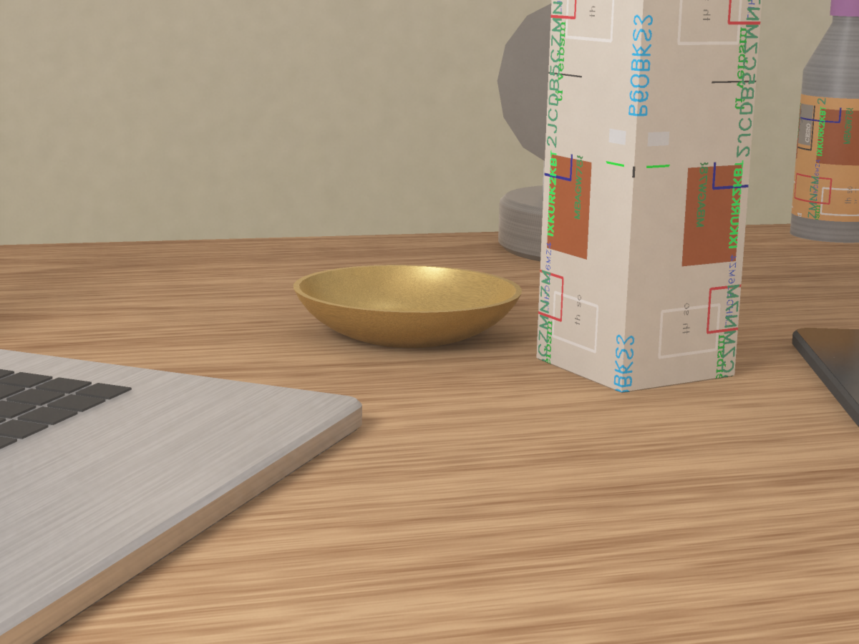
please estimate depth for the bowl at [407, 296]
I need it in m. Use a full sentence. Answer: The bowl at [407, 296] appears at a camera distance of 0.804m.
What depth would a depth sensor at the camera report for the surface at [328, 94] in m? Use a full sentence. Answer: The scene depth at the surface at [328, 94] is 3.496m.
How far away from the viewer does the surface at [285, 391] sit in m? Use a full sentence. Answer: The estimated depth of the surface at [285, 391] from the camera is 0.616m.
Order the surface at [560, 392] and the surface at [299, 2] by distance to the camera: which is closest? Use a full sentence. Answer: From the camera's viewpoint, the closer of the surface at [560, 392] and the surface at [299, 2] is the surface at [560, 392].
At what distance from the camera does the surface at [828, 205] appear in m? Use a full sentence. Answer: The surface at [828, 205] sits 1.060m from the camera.
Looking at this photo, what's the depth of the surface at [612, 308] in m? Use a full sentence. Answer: Looking through the camera, the surface at [612, 308] is about 0.668m away.
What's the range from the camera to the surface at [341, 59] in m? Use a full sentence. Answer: From where the picture was taken, the surface at [341, 59] is about 3.492m away.
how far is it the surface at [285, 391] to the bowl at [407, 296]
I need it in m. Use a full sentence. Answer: The actual distance between the surface at [285, 391] and the bowl at [407, 296] is close to 0.198m.
